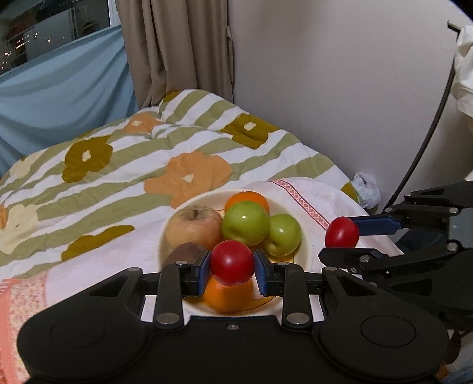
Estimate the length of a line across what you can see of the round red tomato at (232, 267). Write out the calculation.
Actual span: about 3.1 cm
Opposite edges: (228, 239), (235, 285)
Span in pixels = sqrt((235 - 228)^2 + (285 - 239)^2) = 47 px
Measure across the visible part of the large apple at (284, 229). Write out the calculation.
Actual span: about 5.3 cm
Opposite edges: (277, 256), (289, 215)
Span in pixels = sqrt((289 - 277)^2 + (256 - 215)^2) = 43 px
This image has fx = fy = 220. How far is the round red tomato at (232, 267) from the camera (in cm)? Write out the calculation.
Depth = focal length * actual span / span in pixels = 220 * 3.1 / 47 = 14.5 cm
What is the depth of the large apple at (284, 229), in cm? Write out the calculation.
Depth = focal length * actual span / span in pixels = 220 * 5.3 / 43 = 27.1 cm
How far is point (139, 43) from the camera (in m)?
0.813
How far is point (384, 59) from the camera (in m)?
0.498
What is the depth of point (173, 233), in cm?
24.7
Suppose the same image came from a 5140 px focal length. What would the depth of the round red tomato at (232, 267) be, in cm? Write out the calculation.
Depth = focal length * actual span / span in pixels = 5140 * 3.1 / 47 = 339.0 cm
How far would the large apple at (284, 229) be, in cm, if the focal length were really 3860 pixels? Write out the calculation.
Depth = focal length * actual span / span in pixels = 3860 * 5.3 / 43 = 475.8 cm
